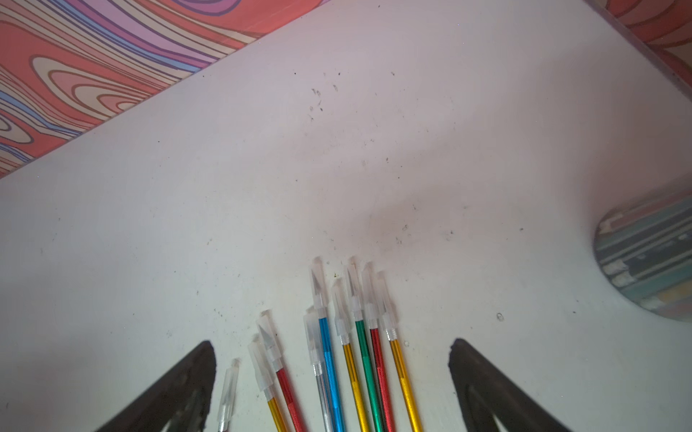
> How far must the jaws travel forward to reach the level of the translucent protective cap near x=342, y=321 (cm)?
9.8
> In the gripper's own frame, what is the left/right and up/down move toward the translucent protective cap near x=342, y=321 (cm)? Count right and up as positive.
(0.6, -9.5)
